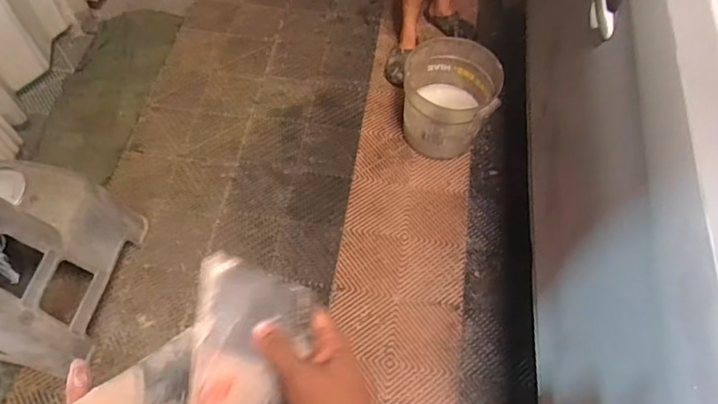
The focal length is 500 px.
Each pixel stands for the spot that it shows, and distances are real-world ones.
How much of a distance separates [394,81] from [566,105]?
0.864 meters

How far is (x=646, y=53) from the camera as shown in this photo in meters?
0.866

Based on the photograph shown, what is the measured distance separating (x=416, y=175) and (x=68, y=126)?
127.3cm

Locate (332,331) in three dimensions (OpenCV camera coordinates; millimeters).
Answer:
(-22, 109, 423)

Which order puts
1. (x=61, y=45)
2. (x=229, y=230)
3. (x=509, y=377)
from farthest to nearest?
1. (x=61, y=45)
2. (x=229, y=230)
3. (x=509, y=377)

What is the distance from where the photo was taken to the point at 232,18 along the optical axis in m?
2.098

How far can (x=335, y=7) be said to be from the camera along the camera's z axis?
83.96 inches

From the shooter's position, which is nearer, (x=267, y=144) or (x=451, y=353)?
(x=451, y=353)

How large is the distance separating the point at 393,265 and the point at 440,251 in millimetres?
160

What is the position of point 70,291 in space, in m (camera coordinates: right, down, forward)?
(-0.844, 0.260, 1.471)

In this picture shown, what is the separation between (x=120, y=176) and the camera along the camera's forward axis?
1.698 meters

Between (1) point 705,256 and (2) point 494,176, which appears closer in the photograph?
(1) point 705,256

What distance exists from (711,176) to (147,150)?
1.630m

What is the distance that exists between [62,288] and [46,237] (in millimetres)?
353

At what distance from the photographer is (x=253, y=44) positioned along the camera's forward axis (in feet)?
6.649

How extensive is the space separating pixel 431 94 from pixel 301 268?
2.575 feet

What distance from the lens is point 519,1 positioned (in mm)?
1920

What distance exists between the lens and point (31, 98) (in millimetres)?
1827

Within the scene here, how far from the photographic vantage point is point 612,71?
97.3 centimetres

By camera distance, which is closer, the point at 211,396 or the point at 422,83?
the point at 211,396

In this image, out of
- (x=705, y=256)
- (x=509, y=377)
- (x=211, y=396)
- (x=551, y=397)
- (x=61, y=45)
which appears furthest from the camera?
(x=61, y=45)

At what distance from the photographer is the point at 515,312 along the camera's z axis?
1459mm

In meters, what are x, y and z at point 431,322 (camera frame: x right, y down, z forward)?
(0.217, 0.364, 1.514)
